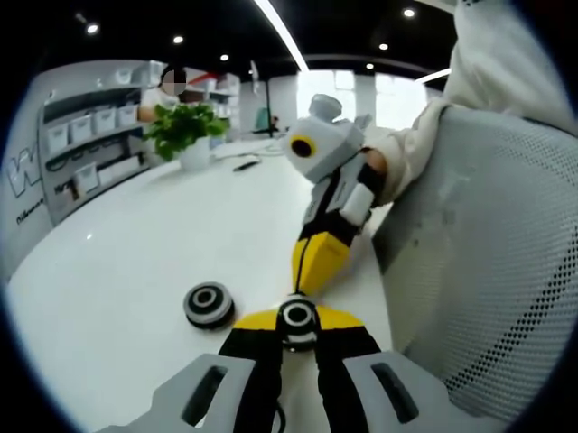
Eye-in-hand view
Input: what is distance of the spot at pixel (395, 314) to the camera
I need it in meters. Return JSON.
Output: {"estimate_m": 0.136}
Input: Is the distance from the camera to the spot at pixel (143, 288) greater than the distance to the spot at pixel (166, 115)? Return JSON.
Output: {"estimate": false}
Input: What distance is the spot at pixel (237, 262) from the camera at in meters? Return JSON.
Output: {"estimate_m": 0.203}
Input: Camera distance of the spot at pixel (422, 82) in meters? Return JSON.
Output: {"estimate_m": 3.469}
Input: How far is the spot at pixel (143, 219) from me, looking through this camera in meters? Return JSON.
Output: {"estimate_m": 0.313}
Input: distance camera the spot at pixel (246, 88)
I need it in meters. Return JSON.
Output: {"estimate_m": 4.405}
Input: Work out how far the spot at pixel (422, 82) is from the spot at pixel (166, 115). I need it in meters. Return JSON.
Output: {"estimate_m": 6.208}
